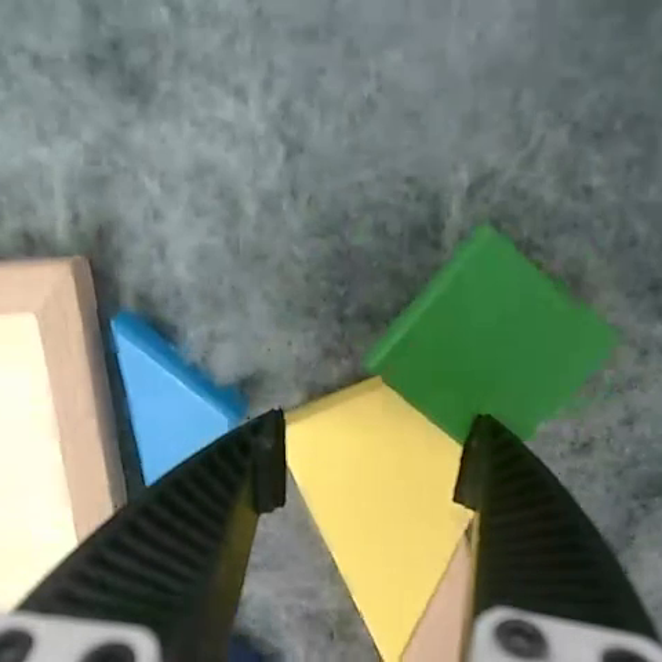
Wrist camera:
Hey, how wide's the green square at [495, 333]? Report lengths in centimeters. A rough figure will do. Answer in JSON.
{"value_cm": 4}
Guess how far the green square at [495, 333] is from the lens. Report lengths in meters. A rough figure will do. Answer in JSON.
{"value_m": 0.13}
